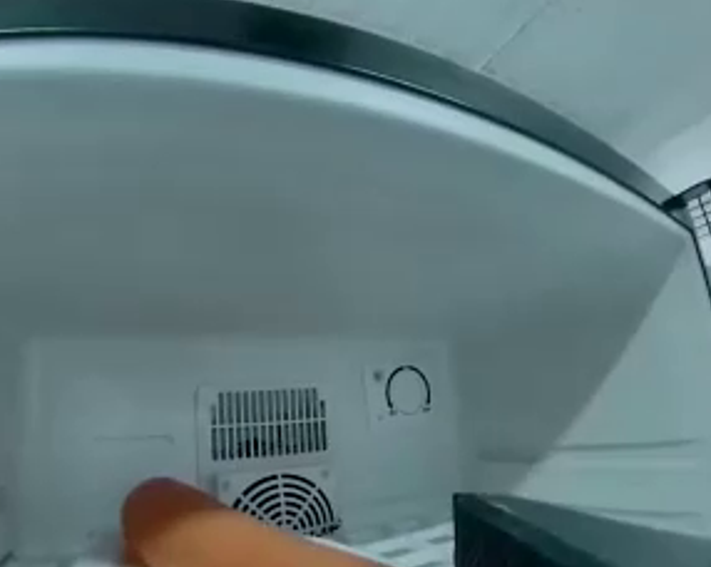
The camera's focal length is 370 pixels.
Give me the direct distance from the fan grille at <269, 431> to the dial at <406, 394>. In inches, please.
about 4.8in
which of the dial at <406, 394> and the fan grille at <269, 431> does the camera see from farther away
the dial
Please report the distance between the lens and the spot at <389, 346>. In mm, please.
about 313mm
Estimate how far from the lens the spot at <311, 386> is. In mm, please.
about 270mm
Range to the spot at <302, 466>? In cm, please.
about 24.6cm
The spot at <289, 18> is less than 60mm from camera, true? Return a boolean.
false
